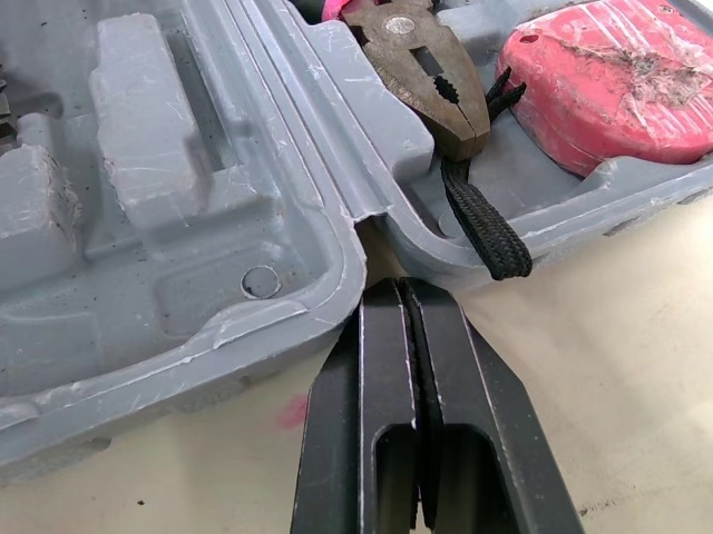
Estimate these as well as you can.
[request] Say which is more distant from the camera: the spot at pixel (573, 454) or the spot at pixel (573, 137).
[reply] My answer is the spot at pixel (573, 137).
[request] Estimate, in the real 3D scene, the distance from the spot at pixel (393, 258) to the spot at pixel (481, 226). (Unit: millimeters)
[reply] Just about 24 mm.
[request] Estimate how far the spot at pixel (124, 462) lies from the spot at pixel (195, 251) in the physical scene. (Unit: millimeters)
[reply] Close to 44 mm.
